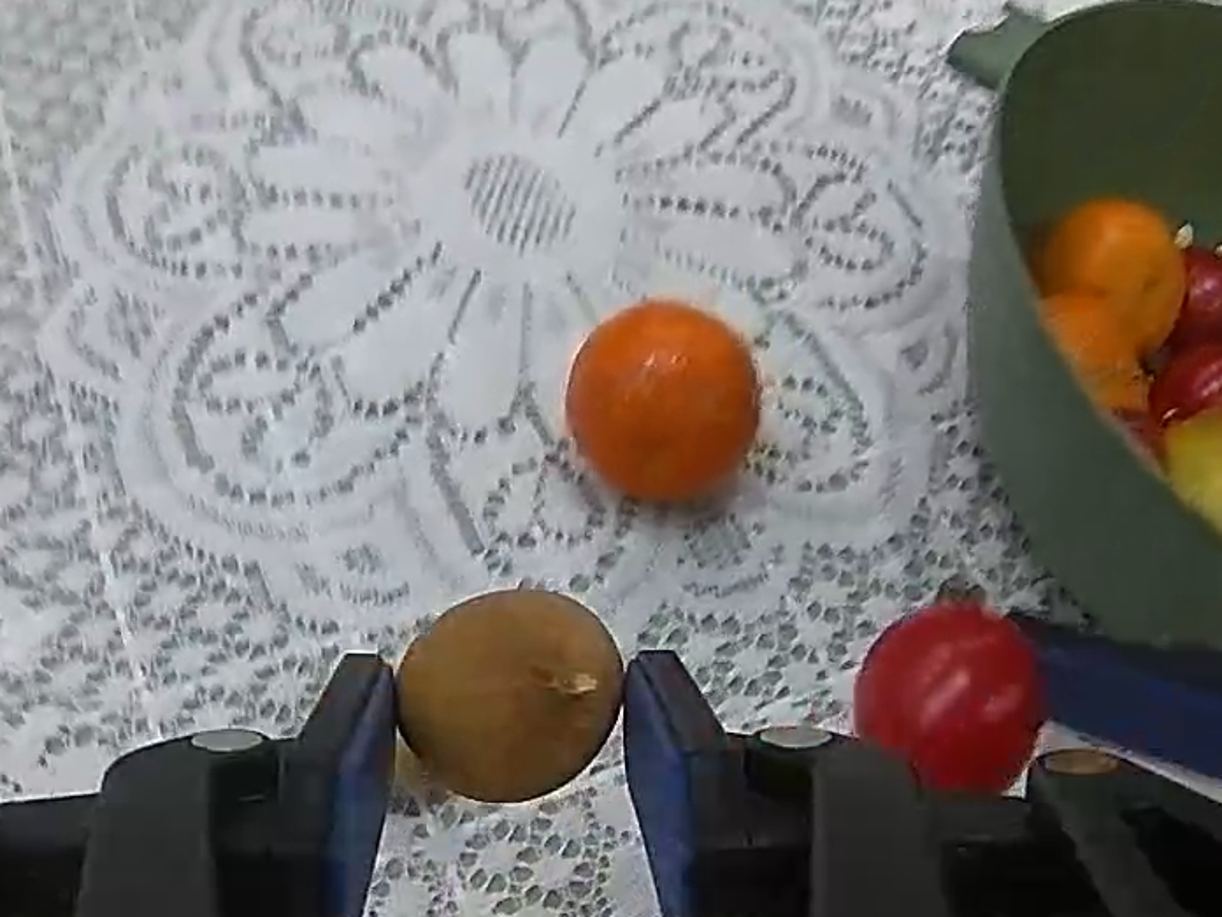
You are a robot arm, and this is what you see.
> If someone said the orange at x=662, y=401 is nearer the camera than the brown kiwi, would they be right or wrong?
Wrong
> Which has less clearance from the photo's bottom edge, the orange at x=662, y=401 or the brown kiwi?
The brown kiwi
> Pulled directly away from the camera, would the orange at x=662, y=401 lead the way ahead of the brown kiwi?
Yes
